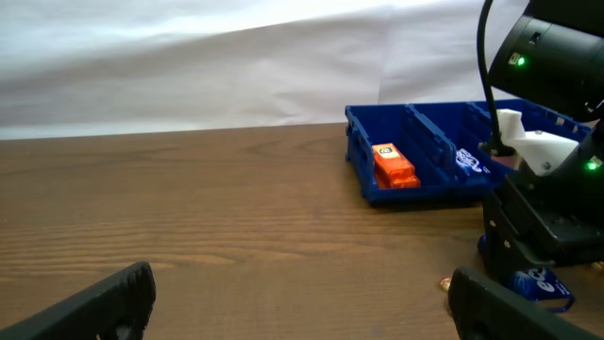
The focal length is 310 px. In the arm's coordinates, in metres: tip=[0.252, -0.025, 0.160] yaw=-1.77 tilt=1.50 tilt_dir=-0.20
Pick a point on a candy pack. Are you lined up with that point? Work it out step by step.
Candy pack: pixel (394, 165)
Going straight down, the gripper lands: below the picture
Error right in the picture ≈ 0.109 m
Error up in the picture ≈ 0.287 m
Picture right, in the arm's axes = (cos(yaw), sin(yaw)) = (cos(-1.77), sin(-1.77)) = (-0.198, -0.980)
Picture up, in the arm's axes = (-sin(yaw), cos(yaw)) = (0.980, -0.198)
Move = error right × picture right + error up × picture up = 0.109 × (-0.198, -0.980) + 0.287 × (0.980, -0.198) = (0.260, -0.164) m
Target = tip + move = (0.252, -0.025) + (0.260, -0.164) = (0.512, -0.189) m
Length of the move = √(0.260² + (-0.164)²) = 0.307 m
Lined up (within 0.02 m)? 0.307 ≥ 0.02, so no
